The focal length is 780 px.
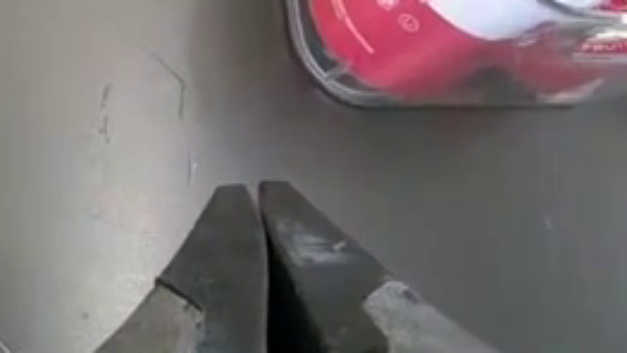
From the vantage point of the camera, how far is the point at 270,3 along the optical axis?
280 mm

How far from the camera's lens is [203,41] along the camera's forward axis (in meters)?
0.26

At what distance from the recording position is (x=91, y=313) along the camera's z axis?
0.744ft

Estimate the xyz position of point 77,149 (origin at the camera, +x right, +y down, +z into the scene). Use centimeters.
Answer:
(-7.4, -0.8, 23.5)

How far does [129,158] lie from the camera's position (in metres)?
0.24

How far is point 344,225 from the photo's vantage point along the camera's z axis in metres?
0.27

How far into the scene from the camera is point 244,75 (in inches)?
10.57

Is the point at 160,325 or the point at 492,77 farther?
the point at 492,77

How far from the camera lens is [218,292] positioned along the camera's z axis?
7.4 centimetres

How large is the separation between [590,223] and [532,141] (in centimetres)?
3.7

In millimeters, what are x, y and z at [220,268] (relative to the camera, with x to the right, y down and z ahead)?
(-10, 9, 78)

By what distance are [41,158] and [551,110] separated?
20.6 centimetres

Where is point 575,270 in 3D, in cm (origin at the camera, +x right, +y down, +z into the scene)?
(9.5, 3.4, 31.7)

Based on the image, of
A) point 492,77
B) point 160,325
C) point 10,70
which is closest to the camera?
point 160,325

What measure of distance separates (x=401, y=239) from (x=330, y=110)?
0.168ft

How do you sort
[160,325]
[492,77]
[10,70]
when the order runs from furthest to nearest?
[492,77] > [10,70] > [160,325]

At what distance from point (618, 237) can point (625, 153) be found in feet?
0.12

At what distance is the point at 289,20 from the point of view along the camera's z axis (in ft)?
0.92

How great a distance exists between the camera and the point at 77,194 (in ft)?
0.76

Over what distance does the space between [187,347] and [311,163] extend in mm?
211

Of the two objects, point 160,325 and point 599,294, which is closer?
point 160,325

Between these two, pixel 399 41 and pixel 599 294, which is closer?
pixel 399 41

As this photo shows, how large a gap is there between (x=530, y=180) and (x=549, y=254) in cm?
2.8
